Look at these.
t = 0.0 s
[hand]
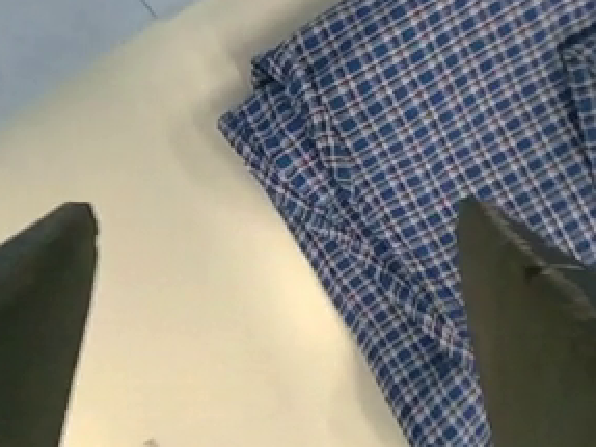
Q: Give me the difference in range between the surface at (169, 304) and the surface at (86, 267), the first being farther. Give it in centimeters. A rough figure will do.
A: 13cm
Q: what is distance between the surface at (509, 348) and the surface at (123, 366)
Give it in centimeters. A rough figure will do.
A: 19cm
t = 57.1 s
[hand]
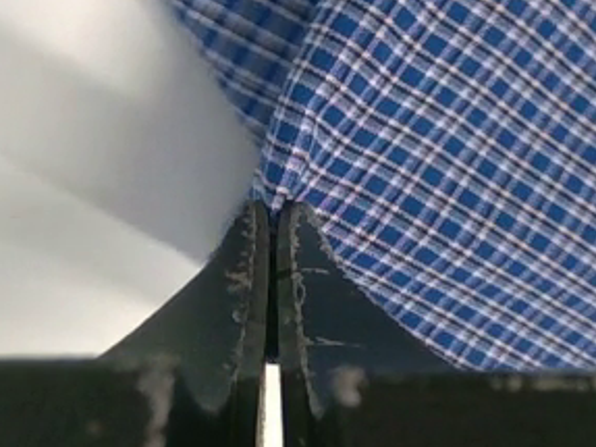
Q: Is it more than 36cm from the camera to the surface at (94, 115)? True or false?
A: false
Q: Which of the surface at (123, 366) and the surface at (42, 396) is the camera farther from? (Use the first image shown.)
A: the surface at (123, 366)
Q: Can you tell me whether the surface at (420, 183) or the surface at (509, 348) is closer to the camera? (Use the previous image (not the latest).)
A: the surface at (509, 348)
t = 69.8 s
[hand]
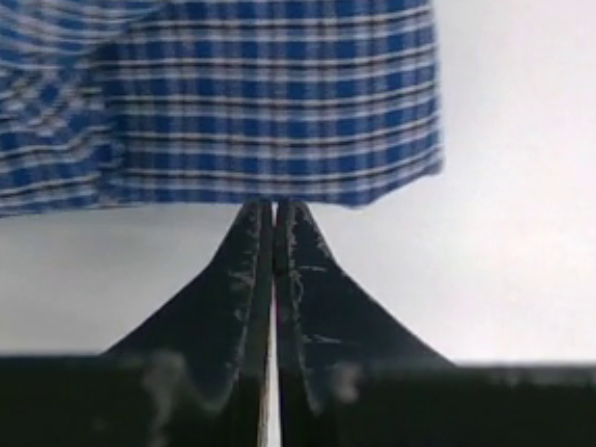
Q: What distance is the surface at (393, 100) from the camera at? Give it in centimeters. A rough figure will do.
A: 14cm
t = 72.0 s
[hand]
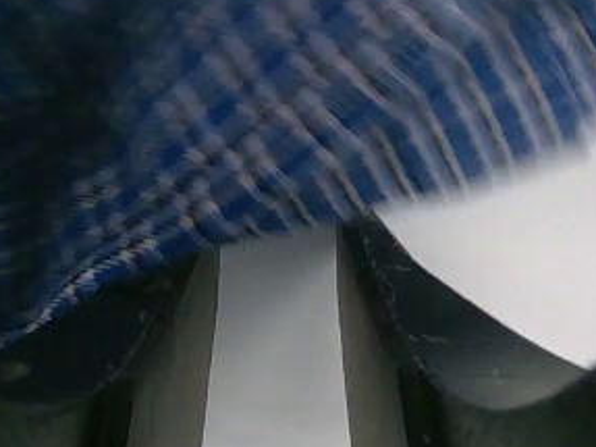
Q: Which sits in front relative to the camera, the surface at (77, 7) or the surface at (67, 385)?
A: the surface at (67, 385)
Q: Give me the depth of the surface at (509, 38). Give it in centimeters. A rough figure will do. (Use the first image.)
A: 24cm
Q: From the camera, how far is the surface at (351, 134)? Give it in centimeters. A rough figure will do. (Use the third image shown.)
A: 15cm
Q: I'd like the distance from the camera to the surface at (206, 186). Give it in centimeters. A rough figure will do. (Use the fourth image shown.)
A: 12cm
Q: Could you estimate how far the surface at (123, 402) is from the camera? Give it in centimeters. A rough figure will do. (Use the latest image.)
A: 7cm
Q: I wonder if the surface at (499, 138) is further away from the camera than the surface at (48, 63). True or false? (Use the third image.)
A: true
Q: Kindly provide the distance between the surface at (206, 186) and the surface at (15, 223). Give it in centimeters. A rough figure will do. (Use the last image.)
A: 3cm
